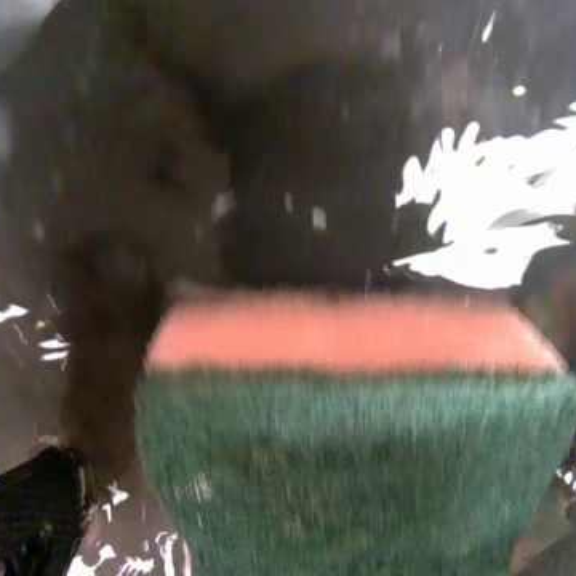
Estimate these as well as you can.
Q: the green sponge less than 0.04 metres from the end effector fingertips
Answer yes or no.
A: yes
